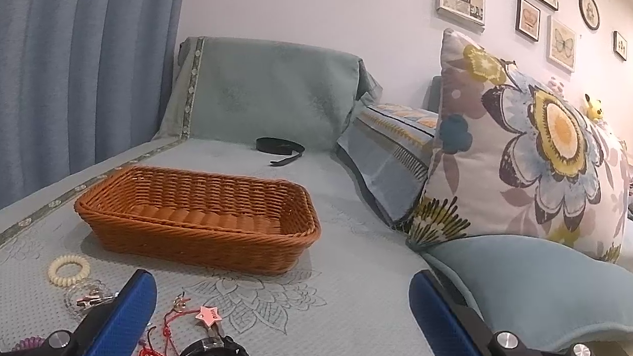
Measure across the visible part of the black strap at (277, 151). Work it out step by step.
Physical size ≈ 15.9 cm
Opposite edges: (258, 150), (302, 154)
Size in pixels = √((302 − 258)² + (154 − 150)²) = 44 px
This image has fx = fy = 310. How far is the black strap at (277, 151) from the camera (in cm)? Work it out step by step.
Depth = focal length × physical size / size in pixels = 310 × 15.9 / 44 = 112.0 cm
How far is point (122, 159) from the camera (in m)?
0.781
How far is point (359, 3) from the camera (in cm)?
125.1
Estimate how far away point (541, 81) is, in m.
1.311
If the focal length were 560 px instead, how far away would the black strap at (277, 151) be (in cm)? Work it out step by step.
Depth = focal length × physical size / size in pixels = 560 × 15.9 / 44 = 202.4 cm
